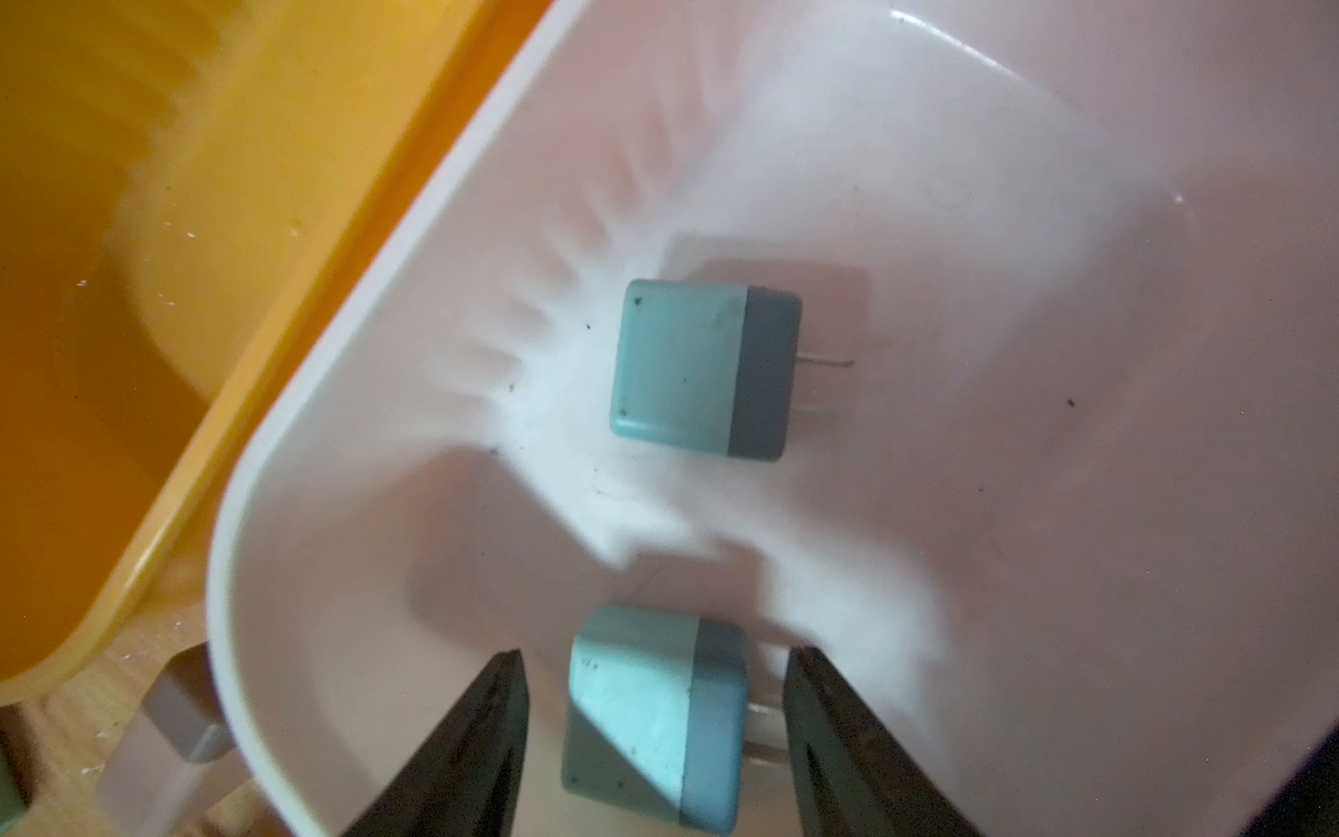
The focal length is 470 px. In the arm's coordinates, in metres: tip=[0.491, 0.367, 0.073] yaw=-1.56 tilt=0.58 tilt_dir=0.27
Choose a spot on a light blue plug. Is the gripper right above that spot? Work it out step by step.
Light blue plug: pixel (636, 709)
Spot straight below the gripper: (674, 627)
Error right in the image ≈ -0.008 m
Error up in the image ≈ -0.018 m
Image right, in the arm's axes = (cos(yaw), sin(yaw)) = (cos(-1.56), sin(-1.56)) = (0.011, -1.000)
Image up, in the arm's axes = (-sin(yaw), cos(yaw)) = (1.000, 0.011)
Move = error right * image right + error up * image up = -0.008 * (0.011, -1.000) + (-0.018) * (1.000, 0.011) = (-0.018, 0.008) m
Goal = tip + move = (0.491, 0.367) + (-0.018, 0.008) = (0.473, 0.375) m
Distance to move = sqrt((-0.018)^2 + 0.008^2) = 0.01970 m
Lined up (within 0.02 m)? 0.01970 < 0.02, so yes
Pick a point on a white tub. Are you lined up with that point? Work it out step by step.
White tub: pixel (1016, 217)
Spot straight below the gripper: (674, 627)
Error right in the image ≈ 0.093 m
Error up in the image ≈ 0.103 m
Image right, in the arm's axes = (cos(yaw), sin(yaw)) = (cos(-1.56), sin(-1.56)) = (0.011, -1.000)
Image up, in the arm's axes = (-sin(yaw), cos(yaw)) = (1.000, 0.011)
Move = error right * image right + error up * image up = 0.093 * (0.011, -1.000) + 0.103 * (1.000, 0.011) = (0.104, -0.092) m
Goal = tip + move = (0.491, 0.367) + (0.104, -0.092) = (0.595, 0.275) m
Distance to move = sqrt(0.104^2 + (-0.092)^2) = 0.139 m
Lined up (within 0.02 m)? 0.139 >= 0.02, so no
